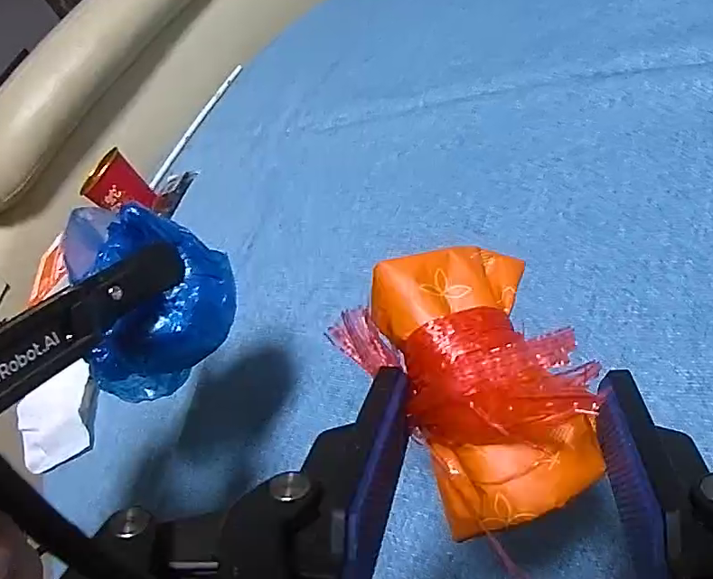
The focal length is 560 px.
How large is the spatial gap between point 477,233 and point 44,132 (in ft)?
2.091

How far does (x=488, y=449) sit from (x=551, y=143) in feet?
0.673

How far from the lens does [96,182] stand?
1.925ft

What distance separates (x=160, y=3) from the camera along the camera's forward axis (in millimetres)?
705

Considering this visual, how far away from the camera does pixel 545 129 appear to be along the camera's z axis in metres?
0.277

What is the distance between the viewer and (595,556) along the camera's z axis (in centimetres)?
15.0

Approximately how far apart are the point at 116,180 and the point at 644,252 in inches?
22.47

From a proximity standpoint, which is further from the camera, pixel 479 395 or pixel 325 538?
pixel 479 395

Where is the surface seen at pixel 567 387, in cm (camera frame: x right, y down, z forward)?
(4.3, 2.1, 10.8)

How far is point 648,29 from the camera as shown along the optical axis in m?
0.270

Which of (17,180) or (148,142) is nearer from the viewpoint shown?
(17,180)

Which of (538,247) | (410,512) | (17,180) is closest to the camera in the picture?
(410,512)

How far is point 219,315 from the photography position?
0.228m

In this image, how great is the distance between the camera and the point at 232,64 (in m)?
0.813

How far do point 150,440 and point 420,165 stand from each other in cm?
25.9

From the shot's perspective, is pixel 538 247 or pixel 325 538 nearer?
pixel 325 538

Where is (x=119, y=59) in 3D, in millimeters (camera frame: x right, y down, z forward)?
(-353, -306, 692)

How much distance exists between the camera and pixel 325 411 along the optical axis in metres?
0.266

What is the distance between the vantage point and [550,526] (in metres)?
0.166

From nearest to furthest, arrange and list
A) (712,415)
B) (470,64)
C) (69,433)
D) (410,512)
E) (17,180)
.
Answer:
(712,415)
(410,512)
(470,64)
(69,433)
(17,180)

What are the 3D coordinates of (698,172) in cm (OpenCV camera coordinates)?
(14.3, -4.8, 19.9)

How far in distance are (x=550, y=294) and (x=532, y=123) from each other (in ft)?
0.389

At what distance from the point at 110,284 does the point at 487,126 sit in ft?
0.744
